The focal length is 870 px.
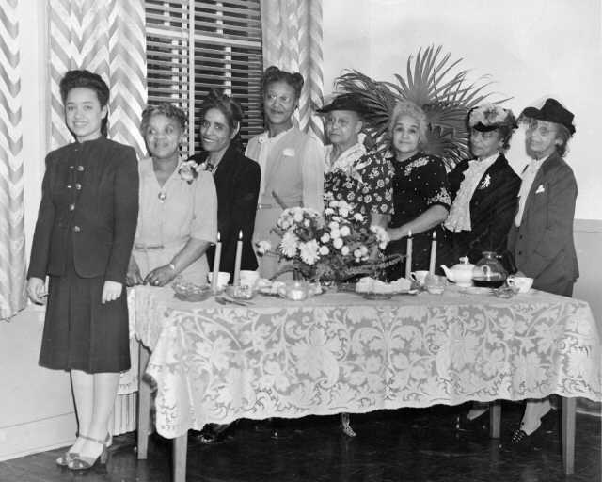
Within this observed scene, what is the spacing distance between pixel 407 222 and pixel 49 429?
212cm

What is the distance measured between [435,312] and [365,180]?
97 cm

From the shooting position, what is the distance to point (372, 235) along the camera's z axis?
3.97 m

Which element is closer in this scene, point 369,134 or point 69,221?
point 69,221

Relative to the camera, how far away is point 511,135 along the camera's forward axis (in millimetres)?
4965

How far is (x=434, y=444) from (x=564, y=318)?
1.08 meters

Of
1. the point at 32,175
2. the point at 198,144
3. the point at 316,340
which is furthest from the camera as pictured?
the point at 198,144

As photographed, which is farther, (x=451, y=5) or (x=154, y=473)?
(x=451, y=5)

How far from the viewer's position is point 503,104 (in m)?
5.88

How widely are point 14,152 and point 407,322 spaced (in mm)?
2008

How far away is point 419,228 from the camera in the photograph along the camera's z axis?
4.55 metres

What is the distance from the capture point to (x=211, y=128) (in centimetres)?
438

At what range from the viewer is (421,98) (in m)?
5.96

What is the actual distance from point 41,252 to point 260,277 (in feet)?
3.46

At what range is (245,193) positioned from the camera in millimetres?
4414

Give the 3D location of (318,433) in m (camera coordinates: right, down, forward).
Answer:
(0.09, 1.03, 4.66)

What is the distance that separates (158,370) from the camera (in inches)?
131

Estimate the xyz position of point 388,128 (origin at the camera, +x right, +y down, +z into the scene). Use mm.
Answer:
(469, -600, 4652)

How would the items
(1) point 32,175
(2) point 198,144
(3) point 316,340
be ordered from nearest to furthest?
(3) point 316,340 → (1) point 32,175 → (2) point 198,144

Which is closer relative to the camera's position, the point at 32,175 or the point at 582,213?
the point at 32,175

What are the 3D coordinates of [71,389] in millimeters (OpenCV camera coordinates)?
(-1141, 738, 4344)

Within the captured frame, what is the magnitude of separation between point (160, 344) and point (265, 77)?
6.07 feet

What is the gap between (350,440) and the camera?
457cm
